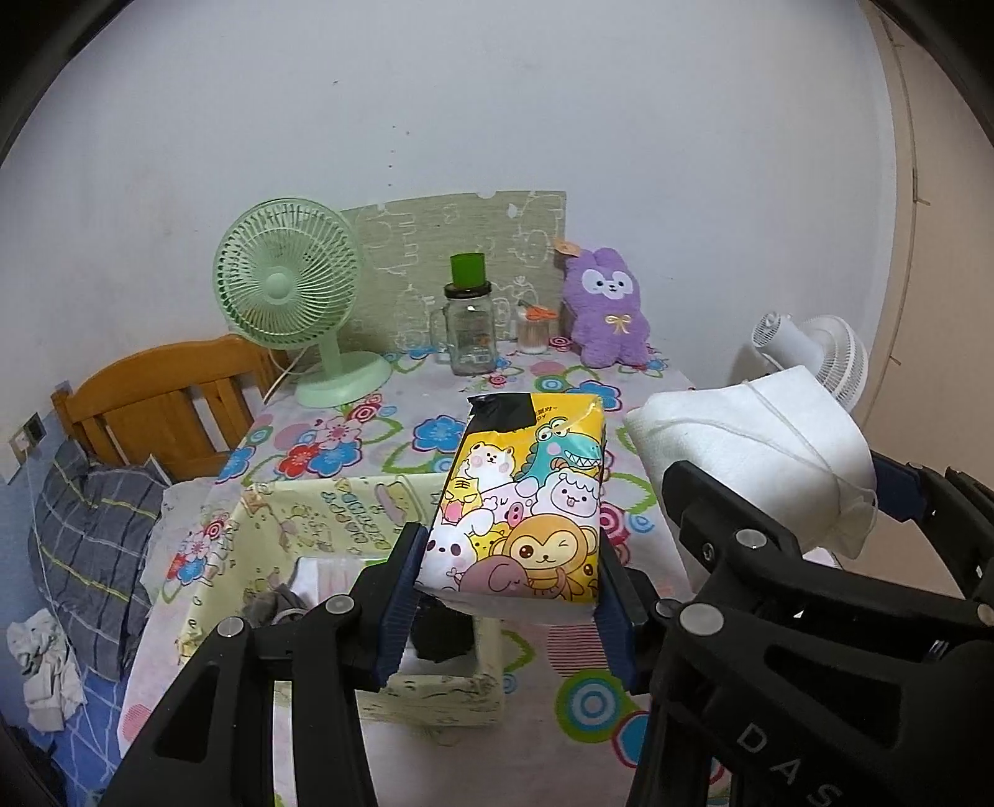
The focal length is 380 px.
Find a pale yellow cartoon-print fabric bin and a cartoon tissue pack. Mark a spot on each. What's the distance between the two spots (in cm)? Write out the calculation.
Pale yellow cartoon-print fabric bin: pixel (281, 522), depth ≈ 27.9 cm
Cartoon tissue pack: pixel (515, 527), depth ≈ 10.2 cm
Difference across the image ≈ 19.6 cm
Depth difference = 27.9 − 10.2 = 17.7 cm
Distance = √(difference across the image² + depth difference²) = √(19.6² + 17.7²) = 26.4 cm
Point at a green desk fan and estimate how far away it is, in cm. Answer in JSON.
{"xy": [287, 264], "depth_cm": 38.2}
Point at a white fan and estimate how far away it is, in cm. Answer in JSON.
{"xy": [823, 342], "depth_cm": 58.2}
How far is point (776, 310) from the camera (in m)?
0.723
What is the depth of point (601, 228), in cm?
60.9
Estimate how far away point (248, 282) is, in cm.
37.9
